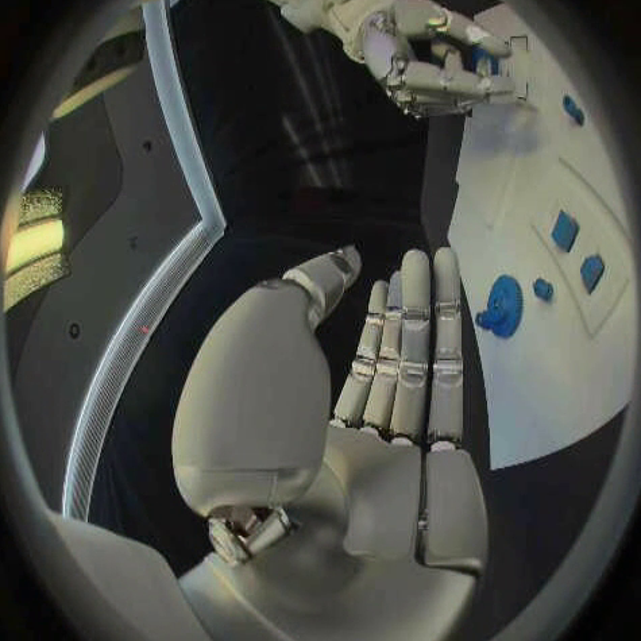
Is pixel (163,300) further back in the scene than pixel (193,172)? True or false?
False.
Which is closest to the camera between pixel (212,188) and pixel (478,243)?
Pixel (478,243).
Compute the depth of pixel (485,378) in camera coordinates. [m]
0.19 m.
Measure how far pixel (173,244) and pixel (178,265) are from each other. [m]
0.23 m.
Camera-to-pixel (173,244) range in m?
1.28 m.
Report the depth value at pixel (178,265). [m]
1.23 m.
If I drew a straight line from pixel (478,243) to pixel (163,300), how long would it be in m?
1.67 m.
